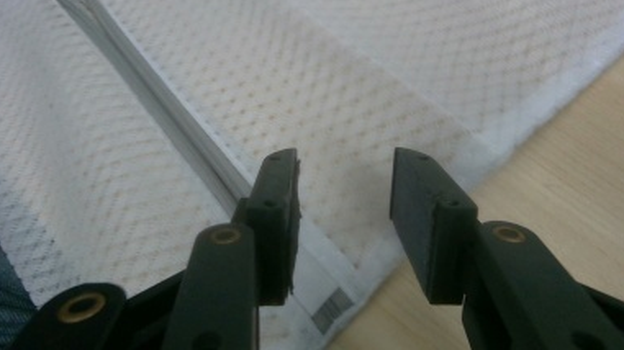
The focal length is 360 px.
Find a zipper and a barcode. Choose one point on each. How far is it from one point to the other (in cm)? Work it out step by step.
Zipper: at (153, 97), depth ~ 17.7 cm
Barcode: at (331, 308), depth ~ 12.2 cm
Offset across the image ~ 11.8 cm
Depth offset = 17.7 - 12.2 = 5.5 cm
Total distance = sqrt(offset across the image**2 + depth offset**2) = sqrt(11.8**2 + 5.5**2) = 13.0 cm
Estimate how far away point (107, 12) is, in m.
0.201
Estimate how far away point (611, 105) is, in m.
0.148
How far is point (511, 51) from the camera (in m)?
0.165
